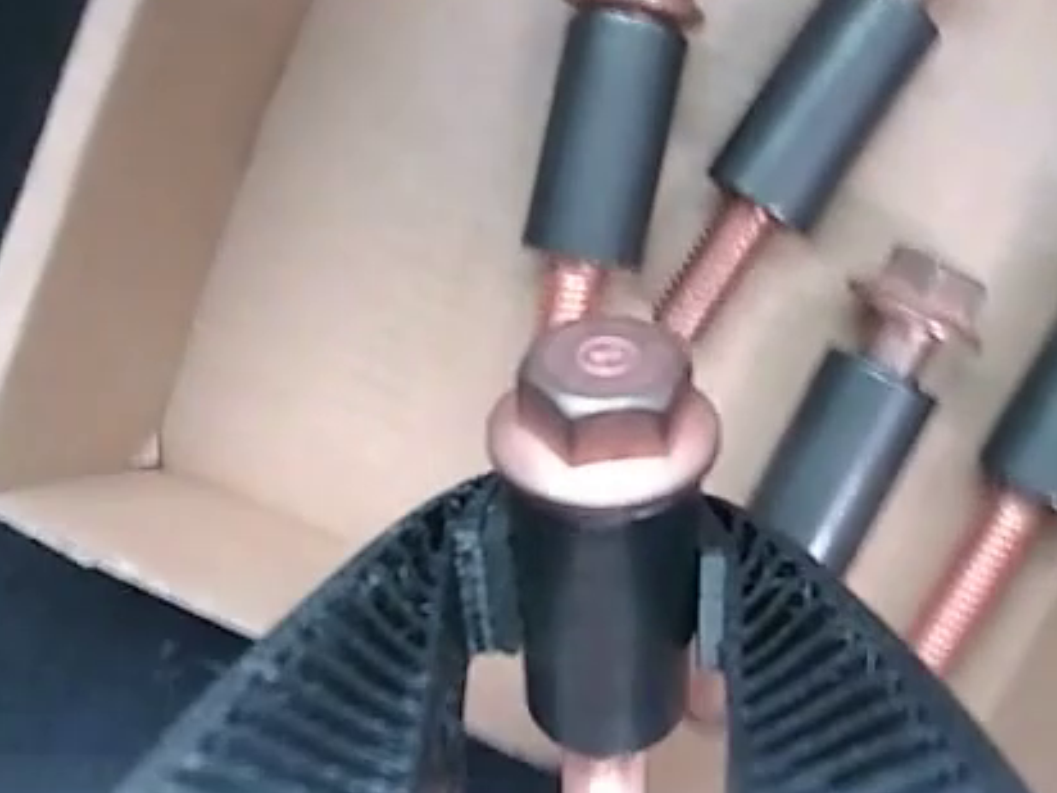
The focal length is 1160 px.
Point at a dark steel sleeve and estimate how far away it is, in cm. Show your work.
Location: (868, 37)
Opposite edges: (778, 67), (870, 128)
Span in the image = sqrt((870 - 778)^2 + (128 - 67)^2) = 110 px
Actual span ≈ 1.5 cm
Distance from the camera = focal length * actual span / span in the image = 1160 * 1.5 / 110 = 15.8 cm
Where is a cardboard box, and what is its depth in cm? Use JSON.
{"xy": [252, 327], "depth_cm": 17.9}
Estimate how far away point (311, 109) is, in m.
0.18
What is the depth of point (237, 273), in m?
0.18
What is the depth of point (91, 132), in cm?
14.3
